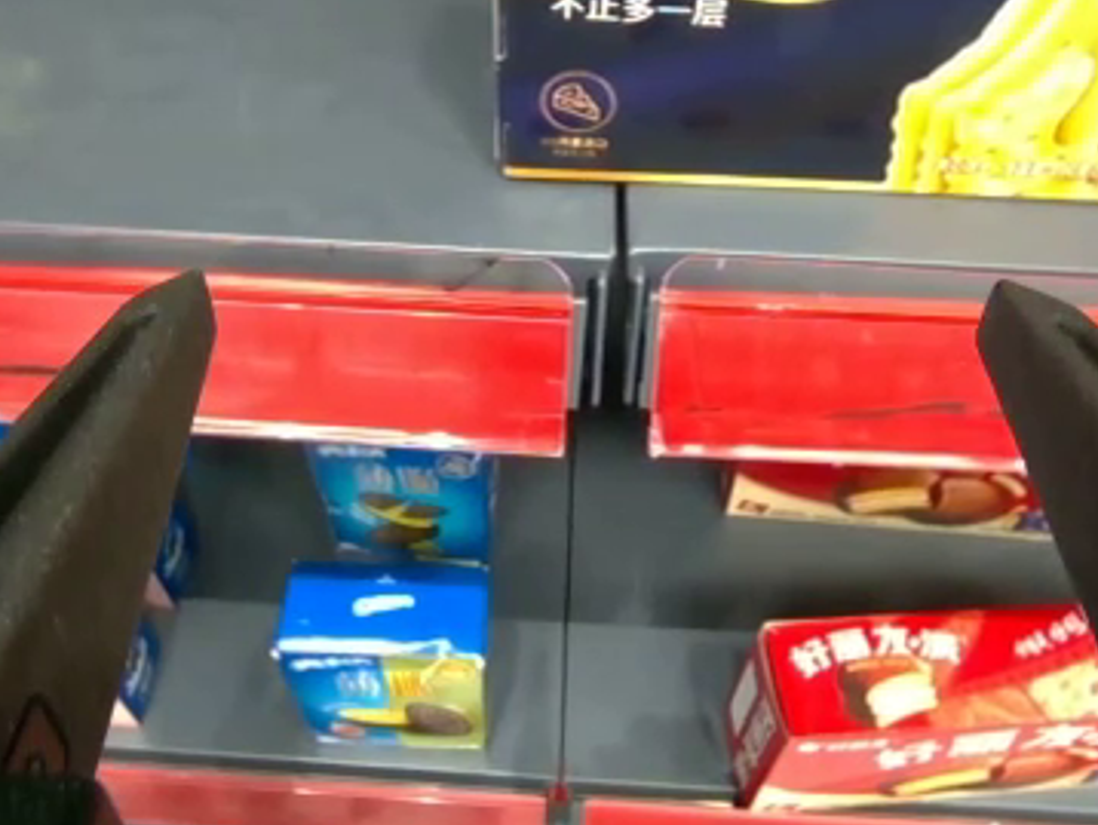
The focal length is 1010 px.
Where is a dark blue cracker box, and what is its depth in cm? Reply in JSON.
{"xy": [384, 627], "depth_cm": 48.2}
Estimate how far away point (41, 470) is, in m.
0.088
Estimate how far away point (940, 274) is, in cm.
22.7
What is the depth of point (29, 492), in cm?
8.5
